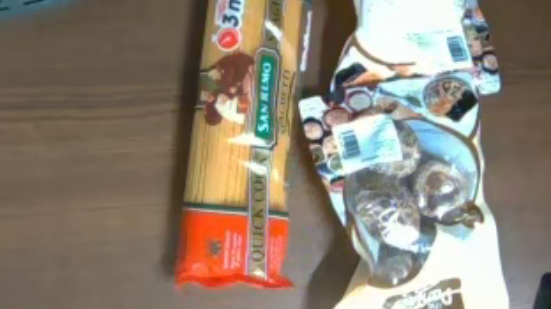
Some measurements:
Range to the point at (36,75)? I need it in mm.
roughly 456mm
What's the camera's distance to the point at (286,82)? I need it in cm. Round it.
roughly 46cm
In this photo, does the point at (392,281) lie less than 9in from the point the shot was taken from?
nope
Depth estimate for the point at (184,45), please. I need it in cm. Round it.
roughly 48cm
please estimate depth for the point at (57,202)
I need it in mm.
roughly 451mm
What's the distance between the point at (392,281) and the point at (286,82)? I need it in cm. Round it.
roughly 17cm
